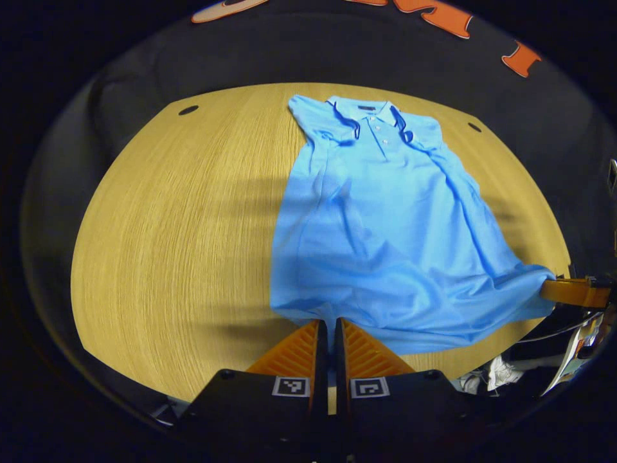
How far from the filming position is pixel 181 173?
273mm

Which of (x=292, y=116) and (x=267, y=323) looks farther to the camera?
(x=292, y=116)

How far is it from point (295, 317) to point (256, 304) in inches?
1.64

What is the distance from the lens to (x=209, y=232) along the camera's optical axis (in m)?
0.224

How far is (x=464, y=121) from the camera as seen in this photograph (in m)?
0.429

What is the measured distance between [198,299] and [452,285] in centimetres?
28.3

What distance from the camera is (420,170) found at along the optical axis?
0.914 ft

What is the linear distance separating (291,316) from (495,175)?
508 mm

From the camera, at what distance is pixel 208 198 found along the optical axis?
0.248m

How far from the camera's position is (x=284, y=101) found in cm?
39.5

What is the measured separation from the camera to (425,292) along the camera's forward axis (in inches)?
7.31

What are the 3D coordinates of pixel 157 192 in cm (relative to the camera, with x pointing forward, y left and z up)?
(25.4, 24.1, 7.1)

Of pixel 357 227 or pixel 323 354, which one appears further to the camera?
pixel 357 227

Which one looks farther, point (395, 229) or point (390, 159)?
point (390, 159)

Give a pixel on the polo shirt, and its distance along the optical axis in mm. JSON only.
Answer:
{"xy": [382, 218], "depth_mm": 232}

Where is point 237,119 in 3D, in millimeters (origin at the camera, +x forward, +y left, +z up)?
(352, 155, 265)

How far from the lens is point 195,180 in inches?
10.41

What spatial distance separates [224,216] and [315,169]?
5.40 inches
